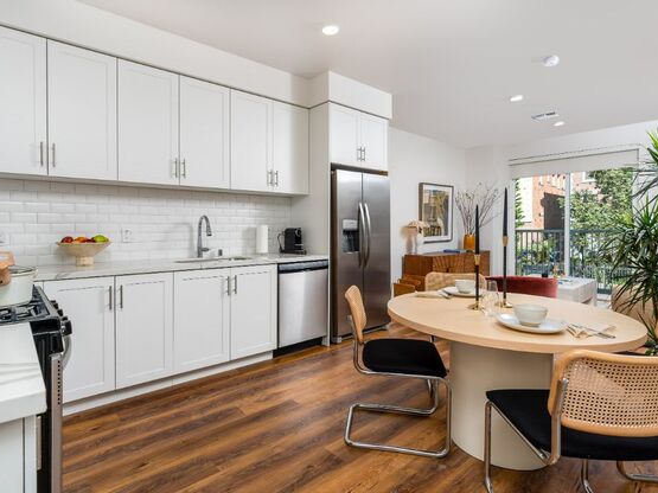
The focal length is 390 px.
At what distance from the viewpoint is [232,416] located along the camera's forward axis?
2373 millimetres

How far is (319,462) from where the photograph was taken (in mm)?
1930

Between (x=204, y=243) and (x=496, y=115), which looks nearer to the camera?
(x=204, y=243)

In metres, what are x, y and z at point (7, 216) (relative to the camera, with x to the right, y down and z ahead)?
(-2.16, -0.20, 2.53)

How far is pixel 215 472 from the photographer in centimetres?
183

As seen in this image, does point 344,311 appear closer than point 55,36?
No

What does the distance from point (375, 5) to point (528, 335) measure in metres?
2.24

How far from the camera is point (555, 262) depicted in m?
6.25

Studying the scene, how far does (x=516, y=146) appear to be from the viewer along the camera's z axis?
21.4 ft

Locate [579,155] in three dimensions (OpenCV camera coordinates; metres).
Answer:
(3.65, -1.33, 5.91)

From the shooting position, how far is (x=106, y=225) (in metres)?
2.95

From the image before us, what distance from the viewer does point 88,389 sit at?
2.37m

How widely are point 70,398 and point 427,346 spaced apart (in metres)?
2.17

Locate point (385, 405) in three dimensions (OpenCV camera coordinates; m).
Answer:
(0.36, 1.02, 2.52)

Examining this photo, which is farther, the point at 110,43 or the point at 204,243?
the point at 204,243

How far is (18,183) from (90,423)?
1.68 meters

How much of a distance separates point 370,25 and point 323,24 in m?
0.34

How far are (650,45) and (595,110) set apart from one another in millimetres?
1717

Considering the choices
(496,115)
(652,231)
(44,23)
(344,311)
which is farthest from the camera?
(496,115)

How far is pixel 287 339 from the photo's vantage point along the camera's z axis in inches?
137

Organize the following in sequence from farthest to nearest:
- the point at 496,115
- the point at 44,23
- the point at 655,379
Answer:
1. the point at 496,115
2. the point at 44,23
3. the point at 655,379

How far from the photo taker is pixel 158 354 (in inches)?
105

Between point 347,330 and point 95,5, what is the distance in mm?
3318
